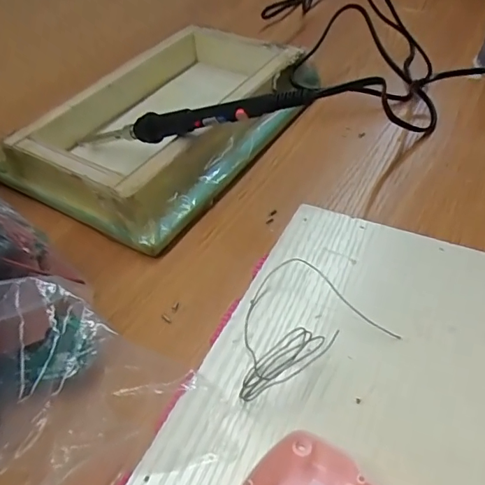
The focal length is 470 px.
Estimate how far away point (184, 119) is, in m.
0.34
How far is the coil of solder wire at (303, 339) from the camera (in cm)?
22.2
